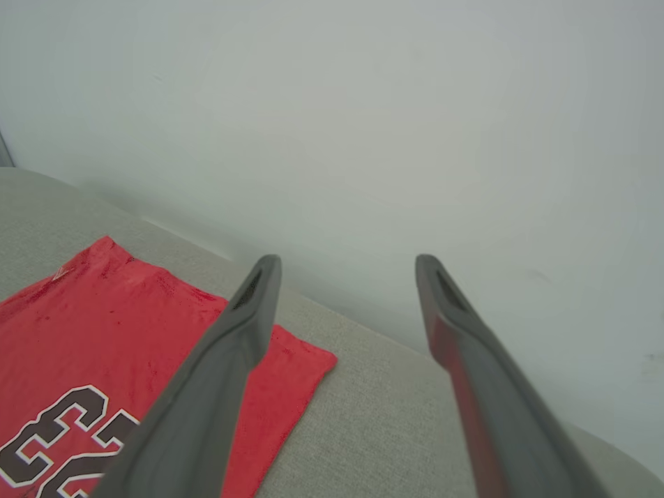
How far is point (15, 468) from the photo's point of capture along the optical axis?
25.3cm

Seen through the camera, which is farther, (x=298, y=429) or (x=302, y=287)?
(x=302, y=287)

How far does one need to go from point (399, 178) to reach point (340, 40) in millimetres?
189

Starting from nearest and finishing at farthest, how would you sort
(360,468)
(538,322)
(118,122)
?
(360,468)
(538,322)
(118,122)

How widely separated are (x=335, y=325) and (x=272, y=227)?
263 mm

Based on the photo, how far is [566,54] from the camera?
12.78 inches

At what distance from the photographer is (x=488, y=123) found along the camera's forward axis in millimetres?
388

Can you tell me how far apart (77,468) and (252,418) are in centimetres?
13.5

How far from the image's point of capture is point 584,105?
340 mm

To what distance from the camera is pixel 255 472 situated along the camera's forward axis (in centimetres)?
27.6

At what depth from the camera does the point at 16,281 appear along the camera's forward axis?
385mm

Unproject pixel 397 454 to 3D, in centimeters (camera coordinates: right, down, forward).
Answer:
(5.9, 18.8, 30.8)

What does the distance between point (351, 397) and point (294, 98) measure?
390 millimetres

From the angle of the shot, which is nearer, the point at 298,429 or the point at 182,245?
the point at 298,429

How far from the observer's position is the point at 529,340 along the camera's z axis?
20.43 inches

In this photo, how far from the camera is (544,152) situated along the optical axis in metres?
0.38

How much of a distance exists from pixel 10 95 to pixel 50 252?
61.3 centimetres

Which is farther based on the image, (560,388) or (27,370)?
(560,388)

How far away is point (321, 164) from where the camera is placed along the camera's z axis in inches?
20.10

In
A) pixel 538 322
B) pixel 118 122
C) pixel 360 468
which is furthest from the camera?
pixel 118 122

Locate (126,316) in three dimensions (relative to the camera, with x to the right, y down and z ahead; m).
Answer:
(-0.222, 0.073, 0.374)

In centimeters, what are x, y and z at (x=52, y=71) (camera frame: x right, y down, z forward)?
(-54.6, -34.7, 65.5)

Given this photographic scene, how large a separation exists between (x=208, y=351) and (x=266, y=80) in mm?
483
